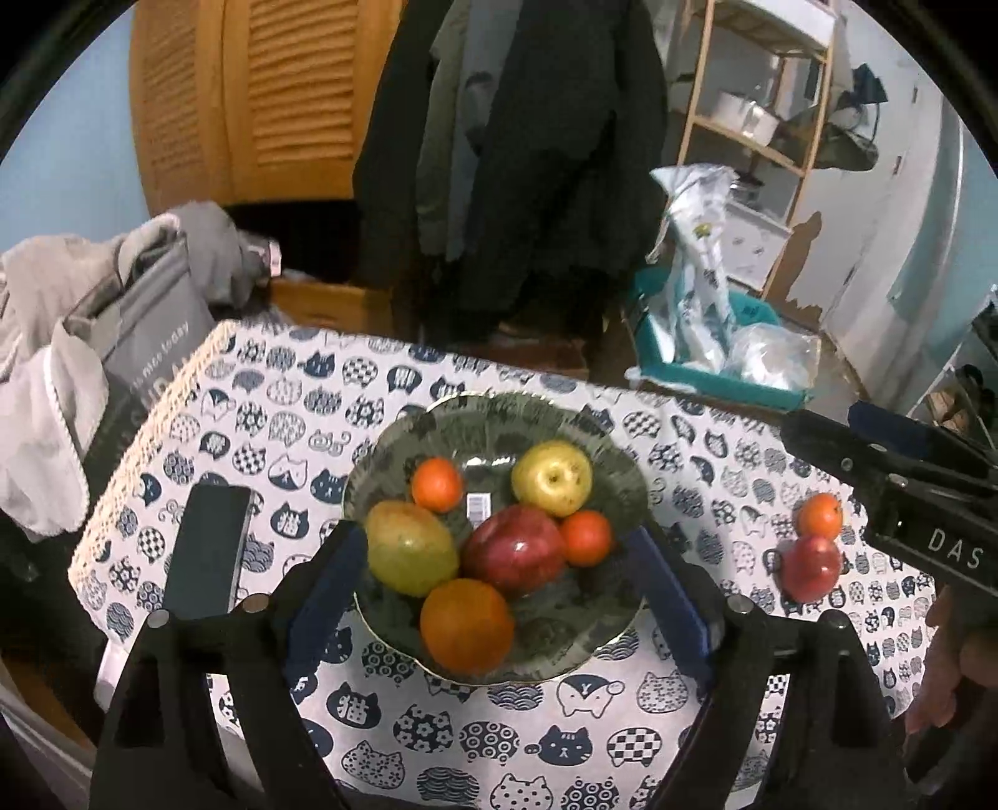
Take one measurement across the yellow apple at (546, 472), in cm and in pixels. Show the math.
Real size ≈ 6.1 cm
Opposite edges: (517, 460), (591, 491)
Apparent size = √((591 - 517)² + (491 - 460)²) = 80 px
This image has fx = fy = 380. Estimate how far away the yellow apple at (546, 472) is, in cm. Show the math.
Depth = focal length · real size / apparent size = 380 · 6.1 / 80 = 29.0 cm
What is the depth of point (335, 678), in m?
0.216
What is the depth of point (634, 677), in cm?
22.9
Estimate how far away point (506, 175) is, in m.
0.415
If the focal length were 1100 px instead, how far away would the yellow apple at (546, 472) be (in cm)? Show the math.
Depth = focal length · real size / apparent size = 1100 · 6.1 / 80 = 83.9 cm
